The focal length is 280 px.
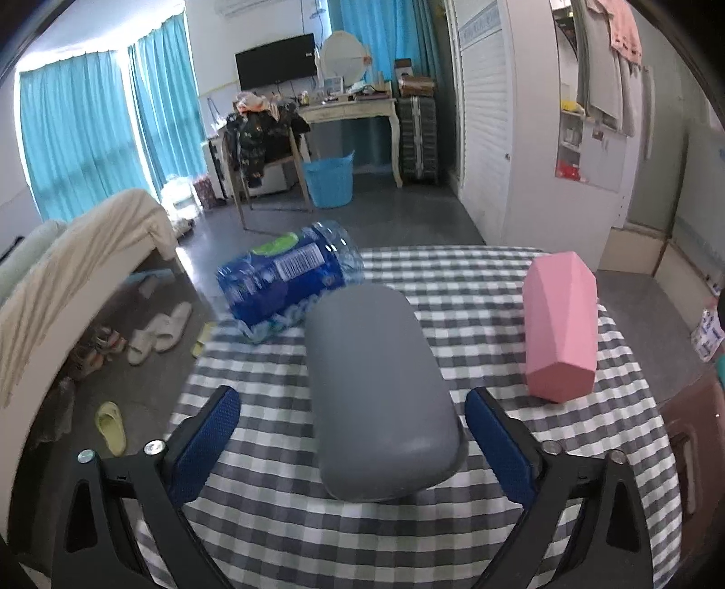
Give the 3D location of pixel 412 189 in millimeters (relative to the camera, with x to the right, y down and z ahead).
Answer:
(444, -894, 1902)

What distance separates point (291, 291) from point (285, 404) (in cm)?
8.1

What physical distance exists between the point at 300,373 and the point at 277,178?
7.542ft

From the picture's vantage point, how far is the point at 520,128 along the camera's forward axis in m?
0.685

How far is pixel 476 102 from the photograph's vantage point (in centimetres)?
102.7

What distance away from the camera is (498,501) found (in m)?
0.113

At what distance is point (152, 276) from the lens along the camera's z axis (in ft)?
4.402

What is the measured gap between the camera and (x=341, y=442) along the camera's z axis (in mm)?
101

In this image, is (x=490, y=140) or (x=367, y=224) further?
(x=367, y=224)

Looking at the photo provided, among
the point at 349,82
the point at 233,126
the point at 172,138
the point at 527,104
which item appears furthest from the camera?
the point at 172,138

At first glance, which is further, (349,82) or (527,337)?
(349,82)

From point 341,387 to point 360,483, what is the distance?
4.2 cm

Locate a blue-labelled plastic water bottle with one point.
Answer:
(289,277)

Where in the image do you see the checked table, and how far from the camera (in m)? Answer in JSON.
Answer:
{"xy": [289, 535], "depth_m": 0.114}

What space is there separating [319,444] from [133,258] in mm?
1404

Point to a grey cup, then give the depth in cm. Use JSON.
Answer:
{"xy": [380, 388], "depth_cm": 10.9}

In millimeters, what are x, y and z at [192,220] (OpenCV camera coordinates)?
(-1366, -762, 2011)

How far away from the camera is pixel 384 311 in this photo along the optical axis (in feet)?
0.461

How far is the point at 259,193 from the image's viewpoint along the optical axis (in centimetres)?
218.9

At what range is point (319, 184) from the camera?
1637mm
